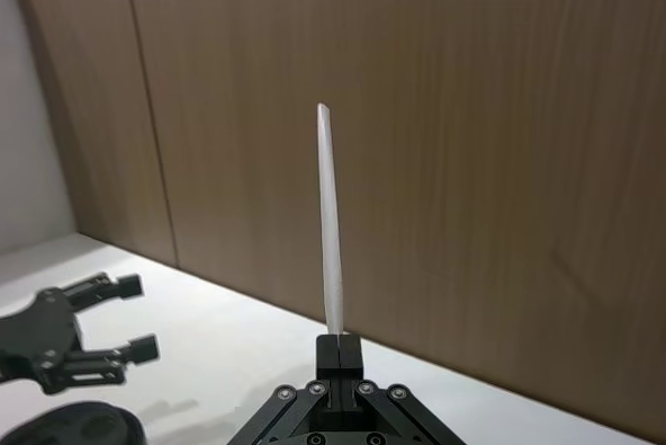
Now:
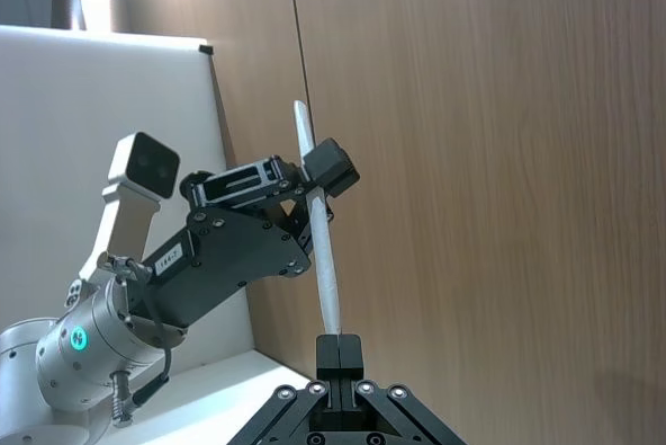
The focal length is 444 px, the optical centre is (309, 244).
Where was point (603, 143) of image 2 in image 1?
[397, 4]
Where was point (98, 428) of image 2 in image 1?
out of view
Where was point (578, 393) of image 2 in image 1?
[368, 234]
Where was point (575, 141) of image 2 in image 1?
[376, 1]
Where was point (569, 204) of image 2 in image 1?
[369, 63]
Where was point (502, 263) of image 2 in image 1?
[314, 122]
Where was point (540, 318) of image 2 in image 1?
[342, 171]
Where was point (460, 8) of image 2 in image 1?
out of view
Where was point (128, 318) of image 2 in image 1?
out of view
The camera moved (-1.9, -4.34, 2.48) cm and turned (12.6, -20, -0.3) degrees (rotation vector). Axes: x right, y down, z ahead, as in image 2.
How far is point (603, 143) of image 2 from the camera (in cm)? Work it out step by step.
Match in image 1: (397, 4)
Lens distortion: small
With the camera's turn undone = (397, 4) rotated by (-12.6, 20, 0.3) degrees = (562, 97)
Shift in y = 97 - 143 = -46 px
Pixels from centre = 97 - 244 = -147 px
Depth = (focal length * move down - pixels from centre * move ahead) / shift = (444 * (-4.34) - (-147) * 2.48) / (-46) = (-1926.96 - (-364.56)) / (-46) = -1562.4 / (-46) = 34.0 cm
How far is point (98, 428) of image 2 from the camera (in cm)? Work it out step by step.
Match in image 1: out of view, so can't triangulate
Estimated depth ≈ 29.6 cm
